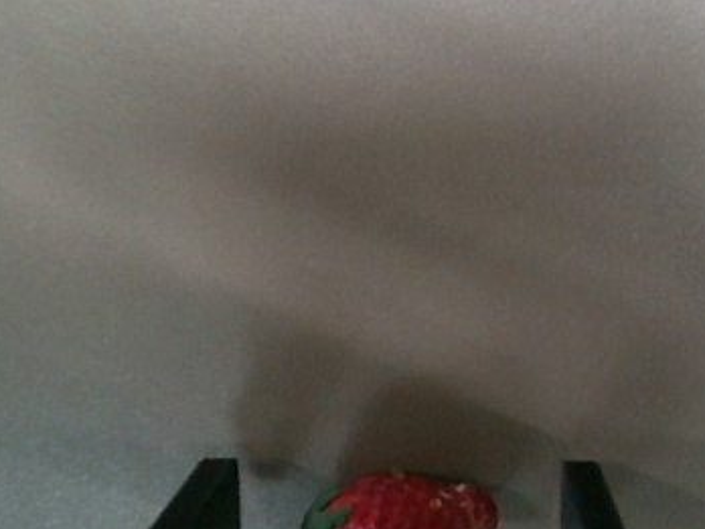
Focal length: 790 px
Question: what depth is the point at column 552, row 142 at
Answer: Somewhere near 12.8 cm.

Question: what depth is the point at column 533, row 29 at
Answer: Somewhere near 12.1 cm.

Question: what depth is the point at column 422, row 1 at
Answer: Somewhere near 12.2 cm.

